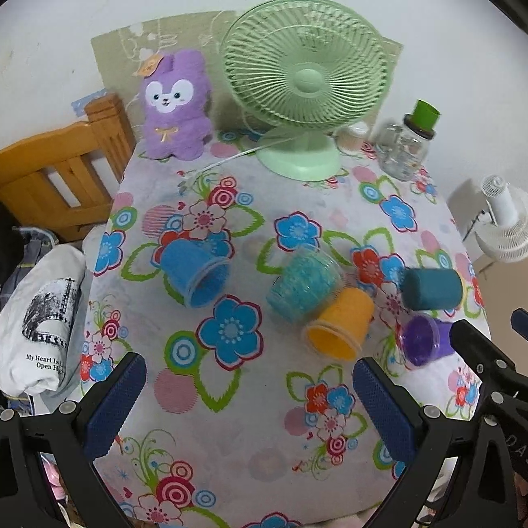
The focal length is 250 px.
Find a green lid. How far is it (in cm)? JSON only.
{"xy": [424, 118], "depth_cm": 29.8}
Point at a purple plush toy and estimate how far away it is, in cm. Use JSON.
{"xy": [176, 127], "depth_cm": 37.1}
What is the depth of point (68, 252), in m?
0.521
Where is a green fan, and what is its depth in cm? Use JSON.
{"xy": [321, 81], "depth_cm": 20.8}
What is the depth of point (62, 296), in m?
0.441
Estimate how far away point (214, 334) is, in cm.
31.4
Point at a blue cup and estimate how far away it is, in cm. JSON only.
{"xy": [196, 273], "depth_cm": 27.2}
